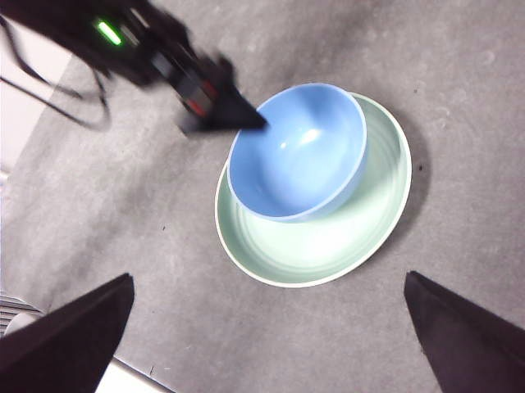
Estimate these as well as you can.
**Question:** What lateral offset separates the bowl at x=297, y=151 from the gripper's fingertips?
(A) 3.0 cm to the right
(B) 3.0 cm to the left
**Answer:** (A)

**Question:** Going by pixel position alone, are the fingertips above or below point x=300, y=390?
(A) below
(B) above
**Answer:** (B)

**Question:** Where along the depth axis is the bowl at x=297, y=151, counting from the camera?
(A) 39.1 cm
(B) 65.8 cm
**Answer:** (A)

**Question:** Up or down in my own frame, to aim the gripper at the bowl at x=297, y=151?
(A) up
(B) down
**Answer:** (B)

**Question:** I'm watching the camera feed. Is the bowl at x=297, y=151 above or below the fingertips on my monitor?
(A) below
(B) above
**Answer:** (B)

